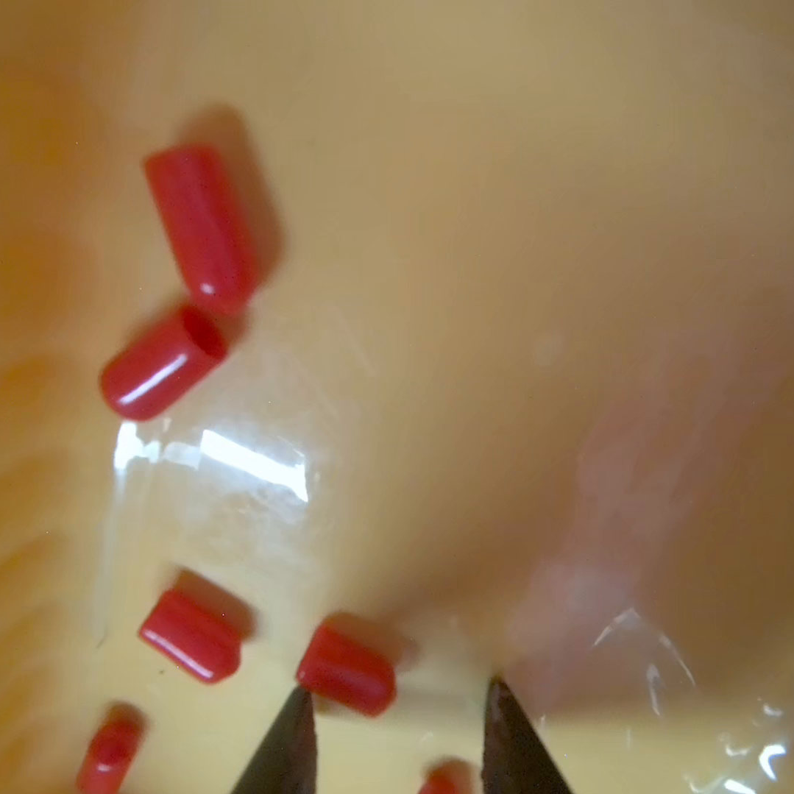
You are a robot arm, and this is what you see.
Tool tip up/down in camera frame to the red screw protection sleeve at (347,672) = Up.
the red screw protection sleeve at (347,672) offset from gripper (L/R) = Left by 0.4 inches.
